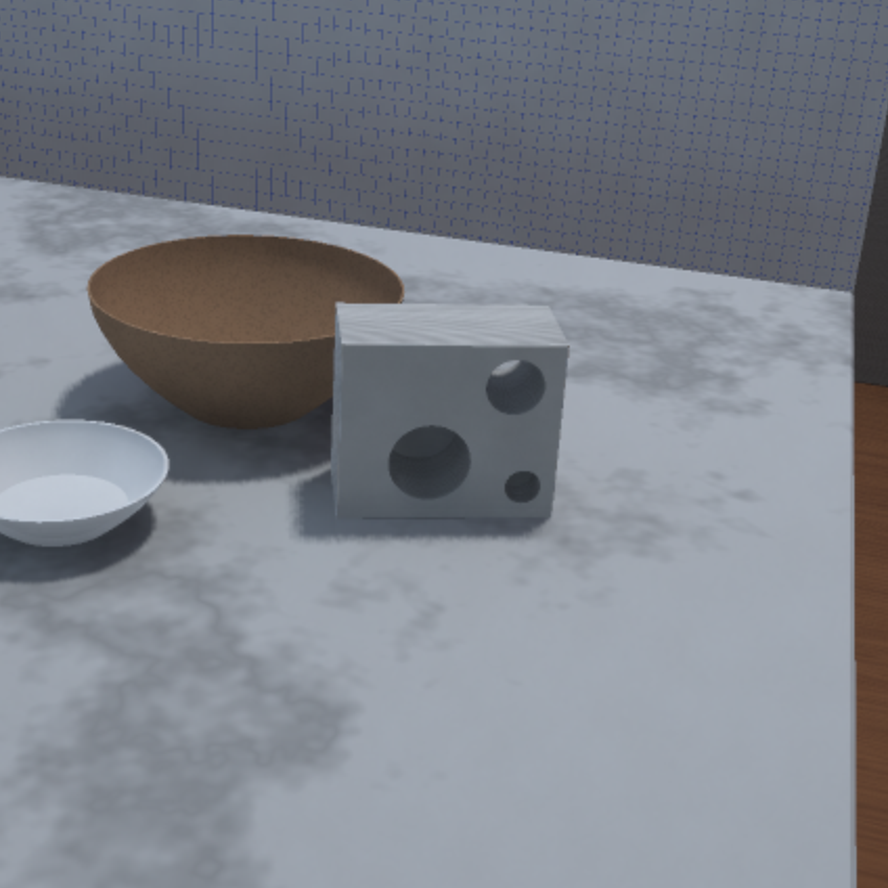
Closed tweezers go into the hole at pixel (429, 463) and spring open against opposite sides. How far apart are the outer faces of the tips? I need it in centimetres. 3.3 centimeters
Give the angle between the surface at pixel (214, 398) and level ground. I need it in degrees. 51°
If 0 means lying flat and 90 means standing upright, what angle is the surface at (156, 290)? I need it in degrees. 61°
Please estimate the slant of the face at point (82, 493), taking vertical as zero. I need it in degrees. 90°
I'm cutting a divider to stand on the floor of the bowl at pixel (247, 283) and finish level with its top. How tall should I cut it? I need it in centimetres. 5.6 centimeters
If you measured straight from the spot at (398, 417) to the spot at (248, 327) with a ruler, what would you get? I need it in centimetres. 17.4 centimeters
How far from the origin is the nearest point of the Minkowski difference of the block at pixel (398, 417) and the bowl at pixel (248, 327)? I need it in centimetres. 0.7 centimeters
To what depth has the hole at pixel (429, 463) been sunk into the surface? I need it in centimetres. 3.6 centimeters
